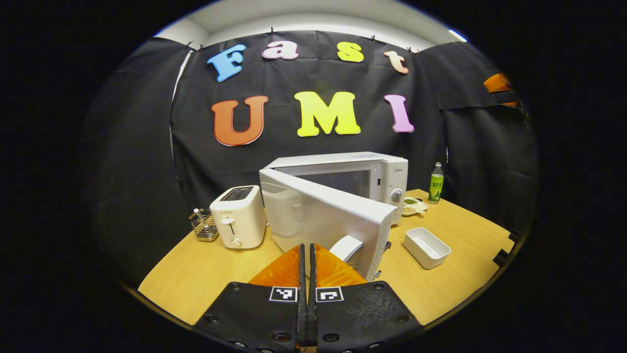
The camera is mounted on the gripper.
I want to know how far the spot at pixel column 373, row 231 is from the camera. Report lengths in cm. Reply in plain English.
Looking through the camera, the spot at pixel column 373, row 231 is about 11.8cm away.
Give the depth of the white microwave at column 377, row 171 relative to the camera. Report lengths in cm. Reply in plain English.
The white microwave at column 377, row 171 sits 38.3cm from the camera.
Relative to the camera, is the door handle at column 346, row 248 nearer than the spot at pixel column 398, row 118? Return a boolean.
True
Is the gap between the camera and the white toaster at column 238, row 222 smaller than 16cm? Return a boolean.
False
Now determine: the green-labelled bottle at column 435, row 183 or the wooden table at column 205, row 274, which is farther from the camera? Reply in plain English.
From the camera's viewpoint, the farther of the green-labelled bottle at column 435, row 183 and the wooden table at column 205, row 274 is the green-labelled bottle.
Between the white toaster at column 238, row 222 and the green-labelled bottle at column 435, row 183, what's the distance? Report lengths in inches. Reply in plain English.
The real-world distance between the white toaster at column 238, row 222 and the green-labelled bottle at column 435, row 183 is approximately 28.4in.
